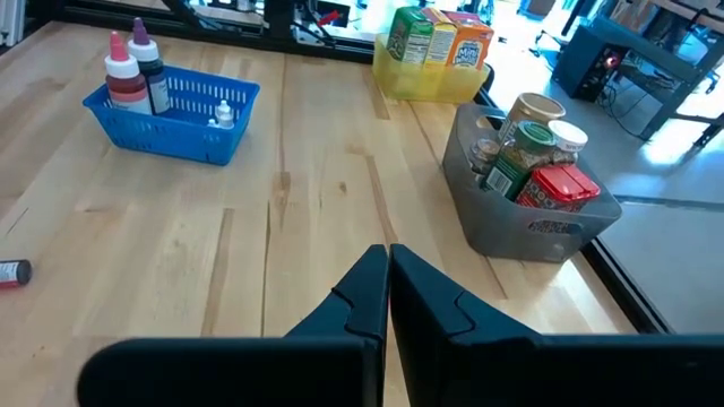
[request] Kindly provide the distance between the grey bin at 532,224 and point 348,63.
[A] 19 inches
[B] 11 inches
[C] 7 inches
[D] 4 inches
[reply] [A] 19 inches
[request] Kindly provide the distance between point 308,247 and point 712,256.
[A] 42 inches
[B] 97 inches
[C] 64 inches
[reply] [B] 97 inches
[request] Kindly provide the distance between the yellow bin at 436,75 and point 678,263.
[A] 385 inches
[B] 77 inches
[C] 226 inches
[D] 132 inches
[reply] [B] 77 inches
[request] Kindly provide the distance between point 275,178 and point 640,105.
[A] 144 inches
[B] 18 inches
[C] 71 inches
[D] 35 inches
[reply] [A] 144 inches
[request] Give me the range from the camera to point 308,247.
[A] 14 inches
[B] 8 inches
[C] 24 inches
[reply] [A] 14 inches
